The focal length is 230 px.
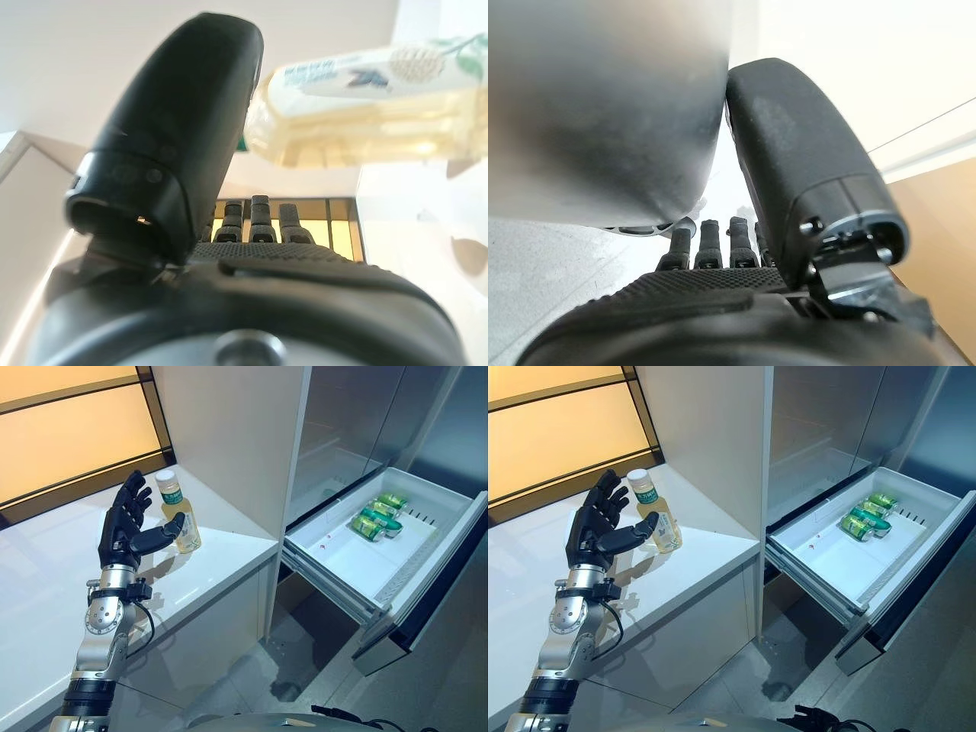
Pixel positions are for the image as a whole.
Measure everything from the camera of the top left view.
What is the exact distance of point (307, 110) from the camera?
0.12 meters

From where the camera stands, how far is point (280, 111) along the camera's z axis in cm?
13.1

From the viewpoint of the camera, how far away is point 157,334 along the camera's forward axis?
0.05 metres

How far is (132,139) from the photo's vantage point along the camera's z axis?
0.05 meters

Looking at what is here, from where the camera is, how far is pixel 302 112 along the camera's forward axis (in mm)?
126

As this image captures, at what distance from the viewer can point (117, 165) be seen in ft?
0.17

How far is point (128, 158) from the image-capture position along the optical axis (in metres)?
0.05
